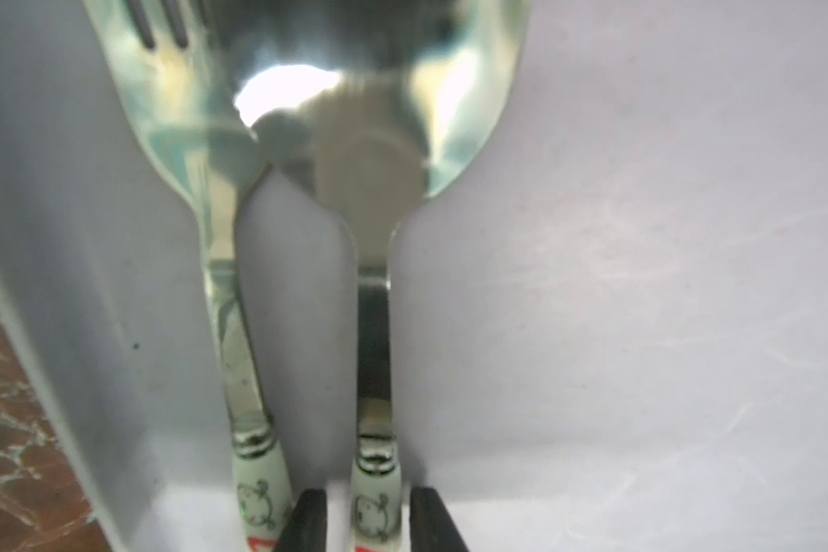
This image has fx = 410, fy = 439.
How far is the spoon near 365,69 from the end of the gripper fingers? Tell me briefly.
Estimated at 8.6 cm.
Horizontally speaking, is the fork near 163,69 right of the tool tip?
Nope
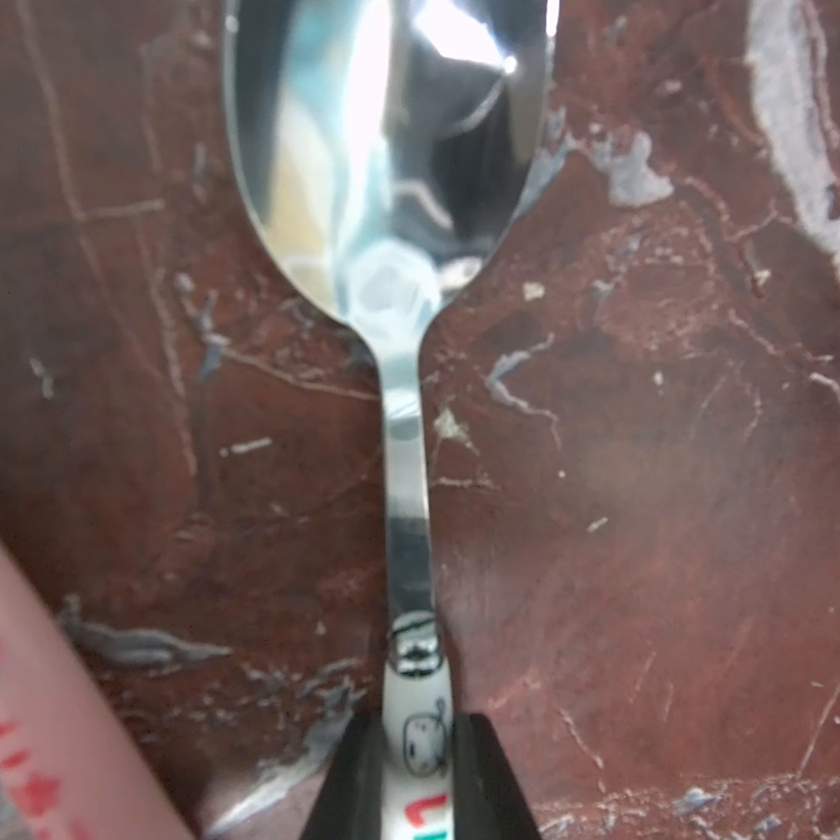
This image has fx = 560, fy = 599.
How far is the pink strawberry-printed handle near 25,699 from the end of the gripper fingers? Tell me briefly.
Estimated at 5.8 cm.
